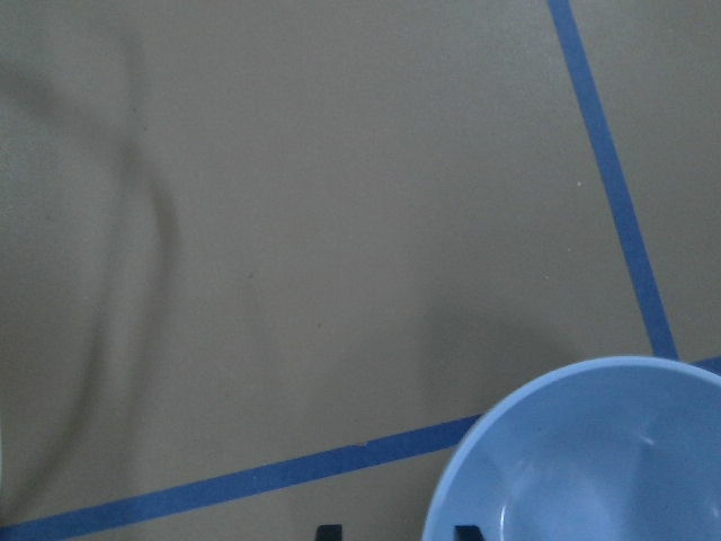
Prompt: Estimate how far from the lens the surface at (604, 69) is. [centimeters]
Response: 23.7 cm

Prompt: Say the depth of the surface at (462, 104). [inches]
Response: 9.1 in

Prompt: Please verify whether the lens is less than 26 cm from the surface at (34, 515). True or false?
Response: true

